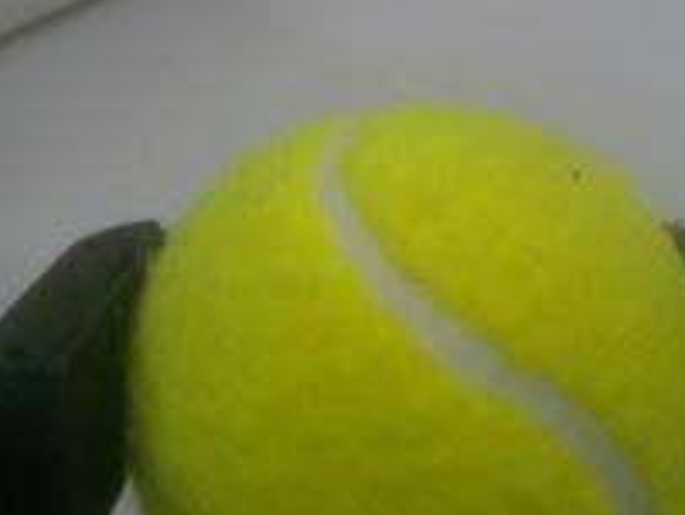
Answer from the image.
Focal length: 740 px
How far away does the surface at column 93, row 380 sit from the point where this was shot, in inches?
I'd say 2.8 in.

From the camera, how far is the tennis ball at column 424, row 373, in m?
0.055 m.

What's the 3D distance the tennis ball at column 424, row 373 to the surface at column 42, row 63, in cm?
Somewhere around 20.8 cm.

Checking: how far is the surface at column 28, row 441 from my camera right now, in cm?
Around 6.4 cm.

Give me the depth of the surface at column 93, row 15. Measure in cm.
Roughly 23.8 cm.

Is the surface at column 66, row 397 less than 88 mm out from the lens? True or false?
true

